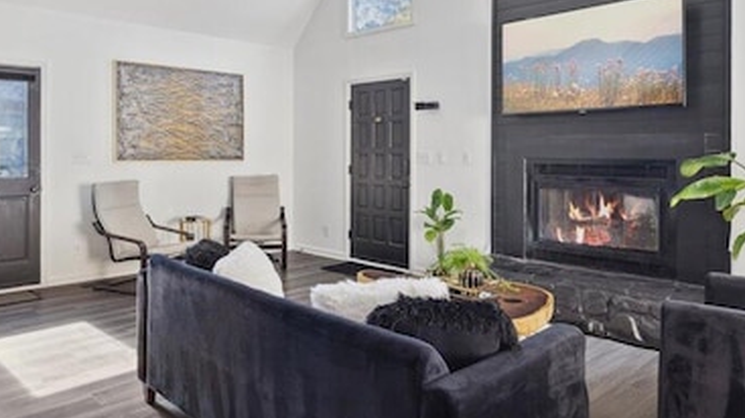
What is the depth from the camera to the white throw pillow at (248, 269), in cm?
250.2
